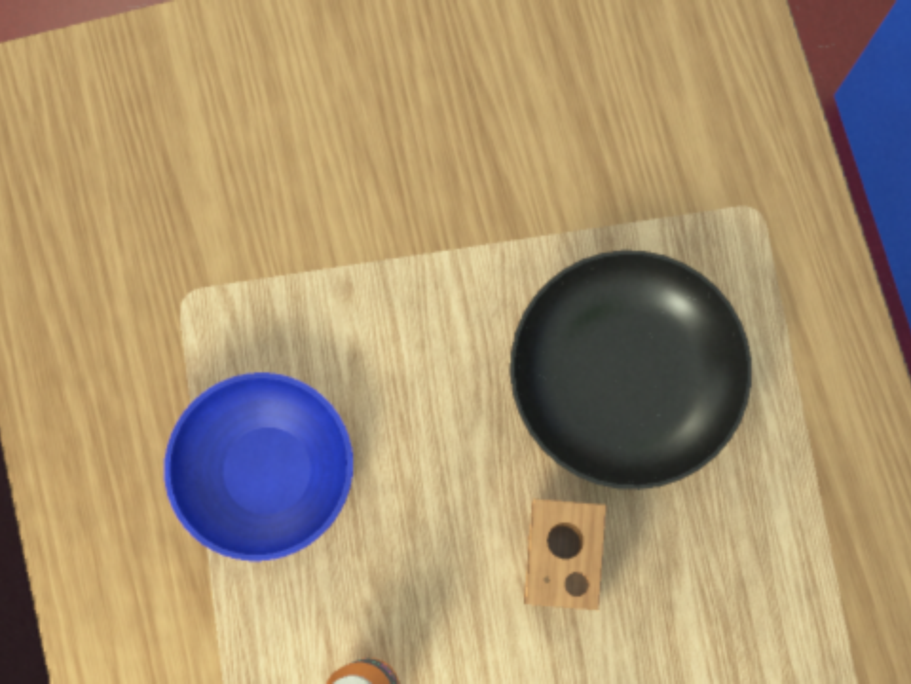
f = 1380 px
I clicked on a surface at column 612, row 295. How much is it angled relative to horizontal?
33°.

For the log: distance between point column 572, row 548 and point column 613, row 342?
0.143 meters.

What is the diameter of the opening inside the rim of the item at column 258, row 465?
0.115 meters.

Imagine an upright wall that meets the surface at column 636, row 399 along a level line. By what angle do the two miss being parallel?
90°.

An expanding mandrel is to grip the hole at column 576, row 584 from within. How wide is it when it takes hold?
0.016 meters.

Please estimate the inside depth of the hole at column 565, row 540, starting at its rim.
0.041 meters.

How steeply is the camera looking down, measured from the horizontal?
79°.

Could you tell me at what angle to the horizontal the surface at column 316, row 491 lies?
29°.

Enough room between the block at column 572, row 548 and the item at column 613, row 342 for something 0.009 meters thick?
Yes.

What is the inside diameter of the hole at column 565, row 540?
0.024 meters.

